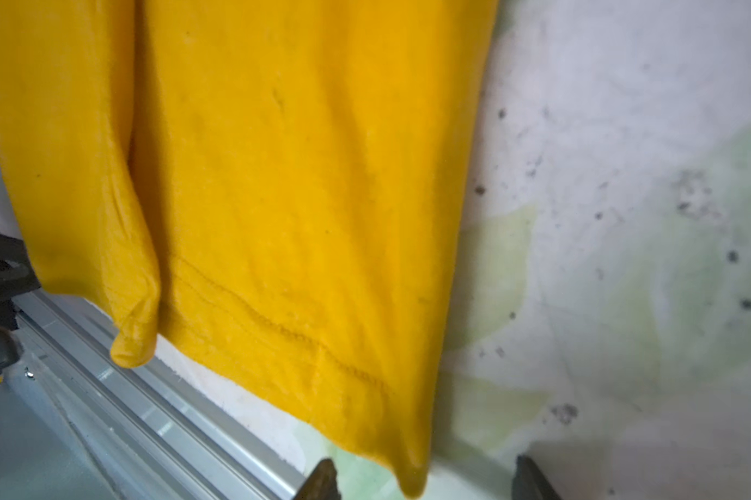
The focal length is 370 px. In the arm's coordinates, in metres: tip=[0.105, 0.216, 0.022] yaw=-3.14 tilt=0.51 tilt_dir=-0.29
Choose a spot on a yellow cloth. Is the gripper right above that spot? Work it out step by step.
Yellow cloth: at (233, 79)
Going straight down, the gripper lands at: (435, 453)
Gap right in the picture ≈ -0.061 m
Gap up in the picture ≈ 0.091 m
Picture right, in the arm's axes = (cos(yaw), sin(yaw)) = (cos(-3.14), sin(-3.14)) = (-1.000, -0.002)
Picture up, in the arm's axes = (-sin(yaw), cos(yaw)) = (0.002, -1.000)
Move = gap right × picture right + gap up × picture up = -0.061 × (-1.000, -0.002) + 0.091 × (0.002, -1.000) = (0.061, -0.091) m
Goal = tip + move = (0.105, 0.216) + (0.061, -0.091) = (0.166, 0.125) m
Distance to move = √(0.061² + (-0.091)²) = 0.110 m
Lined up (within 0.02 m)? 0.110 ≥ 0.02, so no
